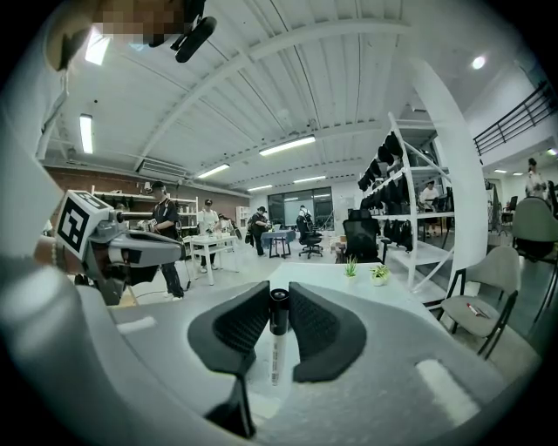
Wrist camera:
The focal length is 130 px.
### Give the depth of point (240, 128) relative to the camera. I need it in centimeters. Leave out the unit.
216.0

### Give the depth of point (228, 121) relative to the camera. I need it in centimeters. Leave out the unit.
191.4

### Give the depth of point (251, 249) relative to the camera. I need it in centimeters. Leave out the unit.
452.7

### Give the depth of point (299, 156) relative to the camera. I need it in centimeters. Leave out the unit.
346.9

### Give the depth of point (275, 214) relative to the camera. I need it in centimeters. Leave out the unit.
500.1

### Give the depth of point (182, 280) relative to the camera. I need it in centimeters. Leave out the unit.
202.3

